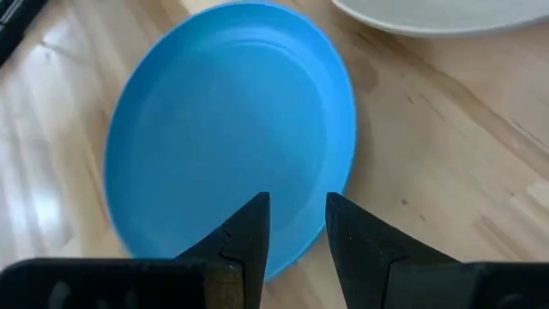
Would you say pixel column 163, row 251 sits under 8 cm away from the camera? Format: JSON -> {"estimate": false}
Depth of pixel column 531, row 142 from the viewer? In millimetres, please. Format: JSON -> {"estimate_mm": 141}
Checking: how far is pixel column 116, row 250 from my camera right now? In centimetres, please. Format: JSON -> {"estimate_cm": 24.2}
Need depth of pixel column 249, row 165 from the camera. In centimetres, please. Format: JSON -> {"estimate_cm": 19.7}
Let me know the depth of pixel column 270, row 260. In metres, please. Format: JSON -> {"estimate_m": 0.162}
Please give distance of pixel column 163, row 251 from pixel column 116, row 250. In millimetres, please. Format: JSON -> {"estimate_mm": 77}
